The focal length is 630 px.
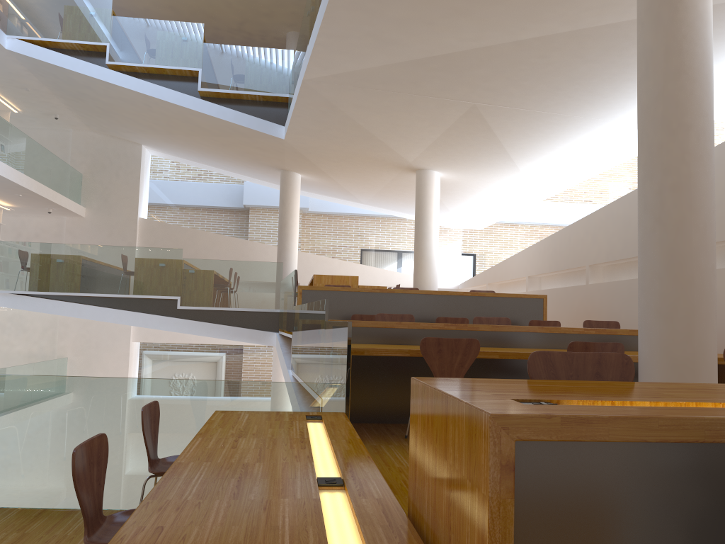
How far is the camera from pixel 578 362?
2206 millimetres

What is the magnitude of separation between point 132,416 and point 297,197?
9.60m

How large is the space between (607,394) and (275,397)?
2502mm

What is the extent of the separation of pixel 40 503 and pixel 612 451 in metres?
3.56

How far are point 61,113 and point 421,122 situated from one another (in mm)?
8701

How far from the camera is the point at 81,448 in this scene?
216 centimetres

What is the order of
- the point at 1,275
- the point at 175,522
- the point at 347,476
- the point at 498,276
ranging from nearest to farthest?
the point at 175,522 < the point at 347,476 < the point at 1,275 < the point at 498,276

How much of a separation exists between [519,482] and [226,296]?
9265 millimetres

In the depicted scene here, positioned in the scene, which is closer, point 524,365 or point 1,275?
point 524,365

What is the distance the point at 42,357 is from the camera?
13.9 metres

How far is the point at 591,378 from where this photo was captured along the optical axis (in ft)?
7.22

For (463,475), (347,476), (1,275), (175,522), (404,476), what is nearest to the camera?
(463,475)

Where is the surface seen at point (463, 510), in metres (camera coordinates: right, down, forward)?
(0.21, 0.49, 1.30)

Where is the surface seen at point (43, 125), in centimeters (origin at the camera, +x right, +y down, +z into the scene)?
(-711, -328, 1401)

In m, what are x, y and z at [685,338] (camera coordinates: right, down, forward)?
(1.85, 0.38, 3.60)

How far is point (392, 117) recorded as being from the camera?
825cm

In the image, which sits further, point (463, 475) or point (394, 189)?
point (394, 189)

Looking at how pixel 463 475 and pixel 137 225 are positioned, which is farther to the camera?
pixel 137 225

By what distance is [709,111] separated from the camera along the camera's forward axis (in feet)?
12.3

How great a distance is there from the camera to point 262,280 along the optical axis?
10.2 m

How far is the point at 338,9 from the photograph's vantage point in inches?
209

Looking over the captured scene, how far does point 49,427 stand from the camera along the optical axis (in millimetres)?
3699

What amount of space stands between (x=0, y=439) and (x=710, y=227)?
14.3 feet
